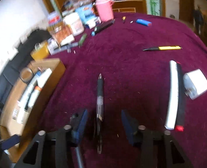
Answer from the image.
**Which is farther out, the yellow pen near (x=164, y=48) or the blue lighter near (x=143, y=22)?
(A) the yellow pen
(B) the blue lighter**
(B)

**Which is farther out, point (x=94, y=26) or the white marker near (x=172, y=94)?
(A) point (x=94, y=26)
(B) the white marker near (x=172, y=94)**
(A)

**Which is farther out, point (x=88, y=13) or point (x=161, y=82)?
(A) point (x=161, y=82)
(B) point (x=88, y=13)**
(B)

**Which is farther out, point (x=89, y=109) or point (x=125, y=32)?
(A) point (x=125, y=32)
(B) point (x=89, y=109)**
(A)

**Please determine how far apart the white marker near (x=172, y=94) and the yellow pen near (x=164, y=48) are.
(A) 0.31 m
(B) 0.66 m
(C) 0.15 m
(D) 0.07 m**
(C)

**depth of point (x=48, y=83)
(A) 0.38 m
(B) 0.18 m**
(B)

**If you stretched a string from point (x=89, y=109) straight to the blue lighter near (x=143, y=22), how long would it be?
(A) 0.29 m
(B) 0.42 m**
(B)

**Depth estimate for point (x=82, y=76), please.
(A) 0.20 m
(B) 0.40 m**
(A)

